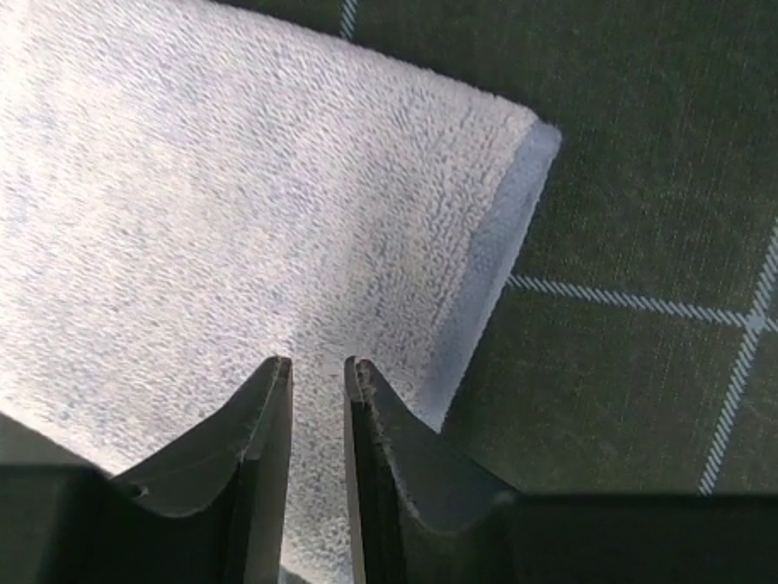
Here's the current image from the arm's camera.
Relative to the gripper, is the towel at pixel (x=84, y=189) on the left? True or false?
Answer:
True.
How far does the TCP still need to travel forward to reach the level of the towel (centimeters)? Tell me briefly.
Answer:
Roughly 5.7 cm ahead of the tips.
